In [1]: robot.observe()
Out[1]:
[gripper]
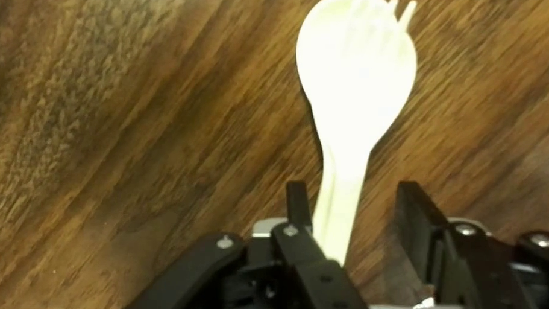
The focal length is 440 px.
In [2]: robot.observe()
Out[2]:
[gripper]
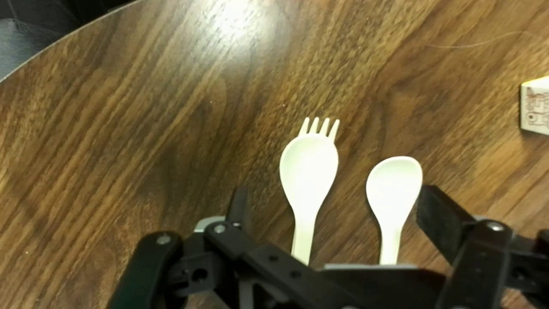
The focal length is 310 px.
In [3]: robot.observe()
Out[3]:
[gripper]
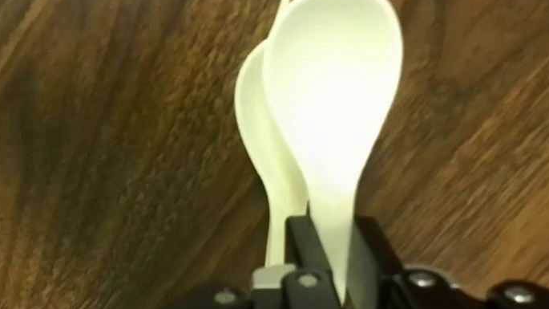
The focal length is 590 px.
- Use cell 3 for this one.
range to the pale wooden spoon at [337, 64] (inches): 6.5
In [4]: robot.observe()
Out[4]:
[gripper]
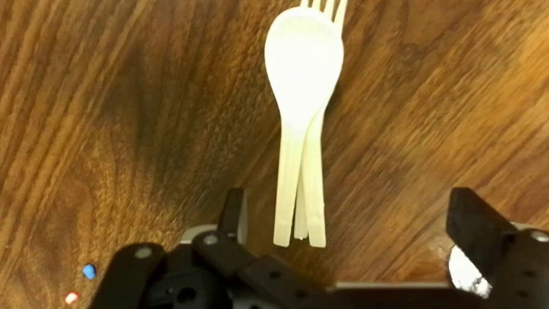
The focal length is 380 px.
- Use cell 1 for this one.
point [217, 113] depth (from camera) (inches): 6.8
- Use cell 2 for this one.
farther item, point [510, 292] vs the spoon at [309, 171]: point [510, 292]
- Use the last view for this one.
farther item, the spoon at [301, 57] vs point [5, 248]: point [5, 248]
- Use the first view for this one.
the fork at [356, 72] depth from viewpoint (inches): 6.6
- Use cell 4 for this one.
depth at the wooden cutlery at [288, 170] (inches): 8.5
